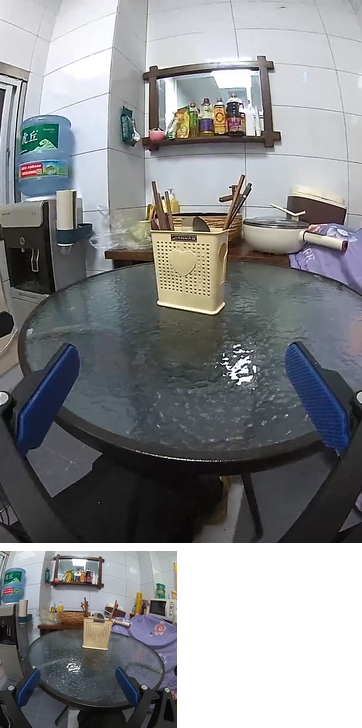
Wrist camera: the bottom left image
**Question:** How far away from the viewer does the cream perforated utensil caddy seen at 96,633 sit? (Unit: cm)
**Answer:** 45.1 centimetres

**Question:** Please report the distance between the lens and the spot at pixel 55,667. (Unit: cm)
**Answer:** 30.4 centimetres

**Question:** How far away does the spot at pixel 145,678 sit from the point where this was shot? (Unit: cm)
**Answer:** 27.8 centimetres

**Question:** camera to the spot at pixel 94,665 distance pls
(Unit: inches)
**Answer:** 13.5 inches

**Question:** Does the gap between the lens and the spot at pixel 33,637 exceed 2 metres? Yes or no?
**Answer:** no

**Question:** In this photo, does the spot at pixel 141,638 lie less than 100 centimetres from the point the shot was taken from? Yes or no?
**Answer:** yes

